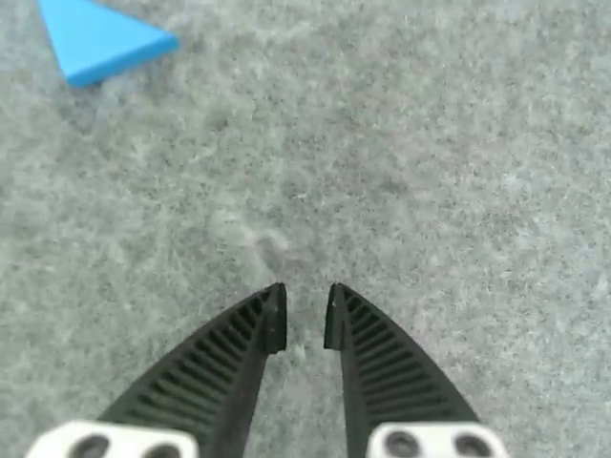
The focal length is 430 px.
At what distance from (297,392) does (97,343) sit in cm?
6.4

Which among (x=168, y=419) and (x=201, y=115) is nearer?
(x=168, y=419)

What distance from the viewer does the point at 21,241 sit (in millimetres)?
129

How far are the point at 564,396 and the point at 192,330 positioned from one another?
14.2 centimetres

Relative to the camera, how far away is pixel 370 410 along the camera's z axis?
8.4 centimetres

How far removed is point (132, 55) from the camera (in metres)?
0.14

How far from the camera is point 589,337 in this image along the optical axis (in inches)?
6.81

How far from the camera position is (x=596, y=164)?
18.7 cm

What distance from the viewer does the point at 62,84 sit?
0.453 feet

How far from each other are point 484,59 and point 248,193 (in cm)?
11.6

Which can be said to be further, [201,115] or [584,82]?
[584,82]

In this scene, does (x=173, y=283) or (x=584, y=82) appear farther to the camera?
(x=584, y=82)

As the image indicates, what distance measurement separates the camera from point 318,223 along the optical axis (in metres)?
0.15

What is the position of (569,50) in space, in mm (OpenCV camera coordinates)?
(115, -81, 194)

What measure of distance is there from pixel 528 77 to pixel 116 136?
16.6cm

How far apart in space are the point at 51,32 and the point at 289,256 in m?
0.10

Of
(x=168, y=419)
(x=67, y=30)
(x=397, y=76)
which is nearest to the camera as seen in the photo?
(x=168, y=419)

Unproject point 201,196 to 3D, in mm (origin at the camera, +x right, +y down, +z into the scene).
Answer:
(-38, -11, 144)

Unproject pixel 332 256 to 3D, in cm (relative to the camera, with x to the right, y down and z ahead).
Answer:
(0.7, 1.0, 15.2)

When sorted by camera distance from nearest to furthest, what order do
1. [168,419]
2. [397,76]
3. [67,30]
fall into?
[168,419]
[67,30]
[397,76]

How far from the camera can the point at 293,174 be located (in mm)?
153

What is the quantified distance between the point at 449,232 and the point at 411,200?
19 mm

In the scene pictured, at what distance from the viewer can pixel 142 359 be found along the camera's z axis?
0.13 metres
